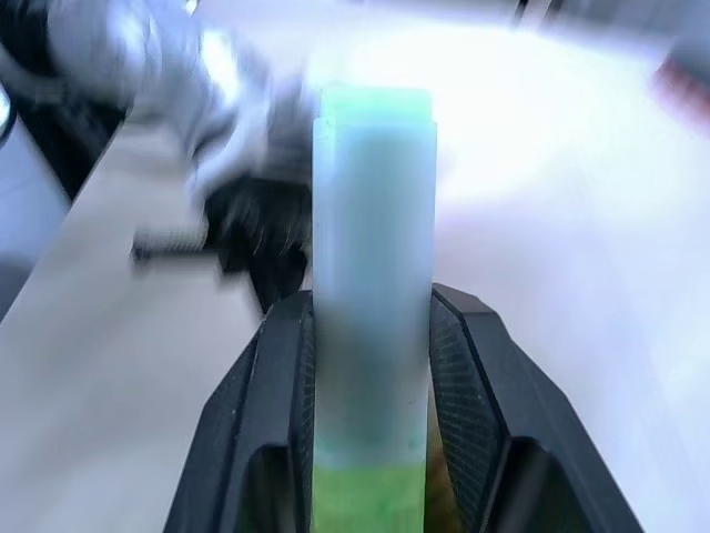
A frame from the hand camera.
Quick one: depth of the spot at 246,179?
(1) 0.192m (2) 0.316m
1
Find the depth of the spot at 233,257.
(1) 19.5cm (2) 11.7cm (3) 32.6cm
1
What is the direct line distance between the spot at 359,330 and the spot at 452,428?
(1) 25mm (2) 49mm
1
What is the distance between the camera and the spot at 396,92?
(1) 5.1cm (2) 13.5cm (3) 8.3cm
3
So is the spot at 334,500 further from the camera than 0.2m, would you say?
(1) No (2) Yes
1
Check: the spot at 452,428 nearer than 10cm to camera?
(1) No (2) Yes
2
